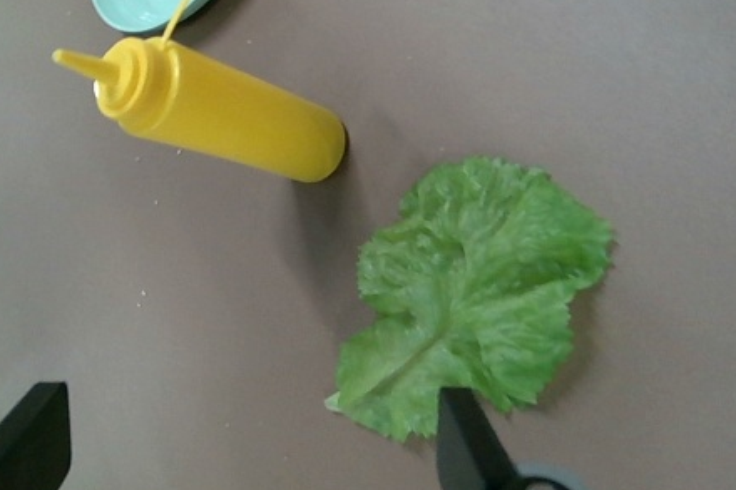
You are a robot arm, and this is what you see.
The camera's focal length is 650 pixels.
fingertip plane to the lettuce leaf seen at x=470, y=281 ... 15 cm
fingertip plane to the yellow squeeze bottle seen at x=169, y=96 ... 13 cm
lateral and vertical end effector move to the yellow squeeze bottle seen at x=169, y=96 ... left 5 cm; up 8 cm
